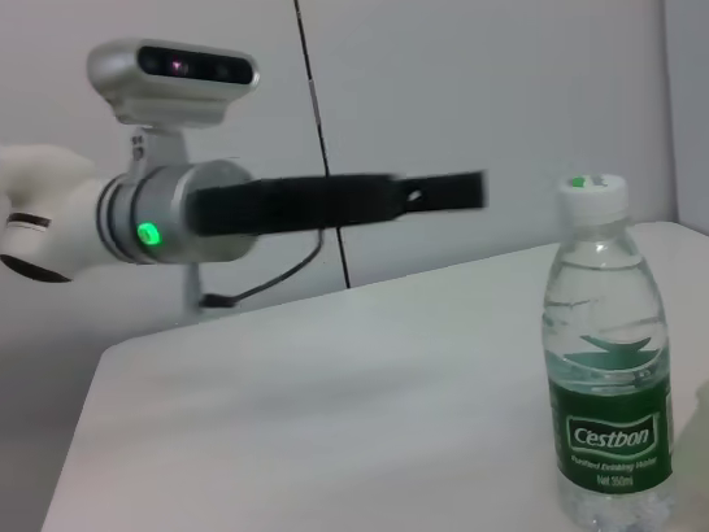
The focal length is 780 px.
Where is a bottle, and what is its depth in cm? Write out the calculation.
Location: (604, 321)
Endpoints: (545, 358), (667, 350)
Span in the image = sqrt((667 - 545)^2 + (358 - 350)^2) = 122 px
Physical span ≈ 5.7 cm
Distance = focal length * physical span / span in the image = 780 * 5.7 / 122 = 36.4 cm
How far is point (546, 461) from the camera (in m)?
0.463
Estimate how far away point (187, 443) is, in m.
0.546
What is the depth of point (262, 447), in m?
0.526
